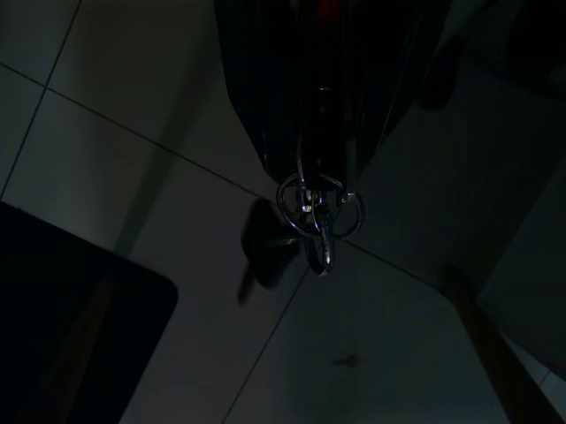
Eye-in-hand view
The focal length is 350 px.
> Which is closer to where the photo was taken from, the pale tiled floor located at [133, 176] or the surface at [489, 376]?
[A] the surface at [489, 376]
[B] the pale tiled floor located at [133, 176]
A
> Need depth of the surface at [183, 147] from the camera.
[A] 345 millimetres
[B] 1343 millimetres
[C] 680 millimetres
C
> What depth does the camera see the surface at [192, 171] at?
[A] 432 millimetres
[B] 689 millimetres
B
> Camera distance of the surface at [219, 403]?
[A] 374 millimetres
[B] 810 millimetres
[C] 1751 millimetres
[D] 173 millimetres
B
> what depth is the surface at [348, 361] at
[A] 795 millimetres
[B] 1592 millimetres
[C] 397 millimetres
A
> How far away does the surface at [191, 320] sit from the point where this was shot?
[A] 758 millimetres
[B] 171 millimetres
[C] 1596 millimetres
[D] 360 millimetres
A
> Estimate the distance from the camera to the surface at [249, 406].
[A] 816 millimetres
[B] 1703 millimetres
A
